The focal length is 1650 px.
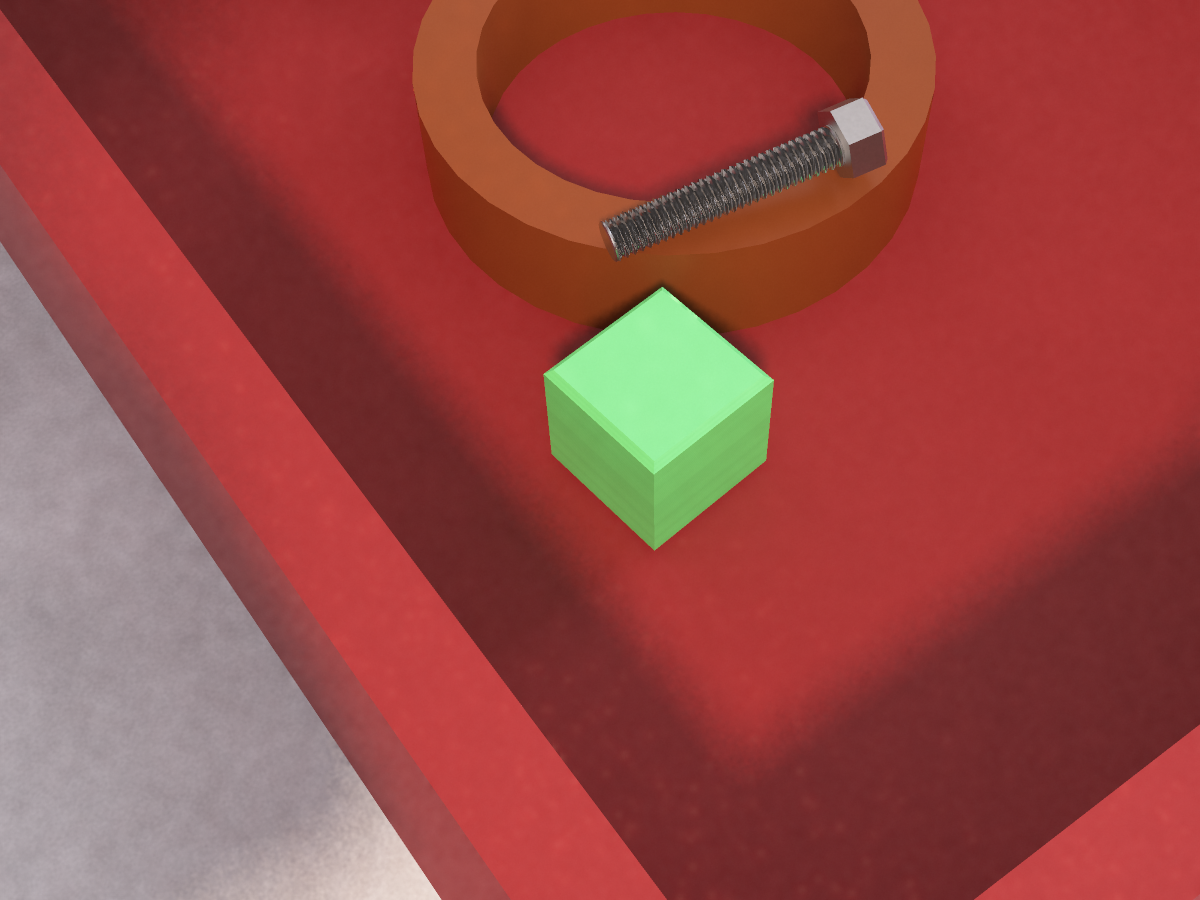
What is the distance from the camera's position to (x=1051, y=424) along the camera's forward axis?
298mm

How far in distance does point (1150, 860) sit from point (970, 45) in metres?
0.22

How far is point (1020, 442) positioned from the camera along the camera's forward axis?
0.30 meters

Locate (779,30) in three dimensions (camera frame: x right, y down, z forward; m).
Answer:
(0.038, -0.090, 0.352)

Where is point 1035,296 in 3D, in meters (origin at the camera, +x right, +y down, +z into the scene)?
(0.083, -0.029, 0.314)

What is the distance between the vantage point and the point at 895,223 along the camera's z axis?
1.048 ft

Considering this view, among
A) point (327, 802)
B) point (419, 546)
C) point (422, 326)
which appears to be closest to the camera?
point (327, 802)

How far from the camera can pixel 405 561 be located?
20.4 centimetres

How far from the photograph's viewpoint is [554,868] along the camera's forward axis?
182 mm

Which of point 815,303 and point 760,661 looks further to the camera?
point 815,303

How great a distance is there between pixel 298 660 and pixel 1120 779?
0.426ft

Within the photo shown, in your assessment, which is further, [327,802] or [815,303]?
[815,303]

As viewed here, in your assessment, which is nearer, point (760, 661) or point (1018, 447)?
point (760, 661)

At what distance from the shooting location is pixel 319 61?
35.4 centimetres

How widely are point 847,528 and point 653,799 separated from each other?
2.36 inches

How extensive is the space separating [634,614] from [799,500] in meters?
0.04

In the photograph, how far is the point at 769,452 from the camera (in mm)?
296

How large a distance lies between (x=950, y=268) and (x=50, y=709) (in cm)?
18.3

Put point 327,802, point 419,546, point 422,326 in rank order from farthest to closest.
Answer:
1. point 422,326
2. point 419,546
3. point 327,802

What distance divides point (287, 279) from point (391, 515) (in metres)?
0.06

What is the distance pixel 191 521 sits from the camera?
11.36 inches

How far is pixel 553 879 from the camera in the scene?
0.18m

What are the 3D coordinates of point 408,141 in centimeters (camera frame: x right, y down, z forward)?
(-4.0, -6.4, 34.1)
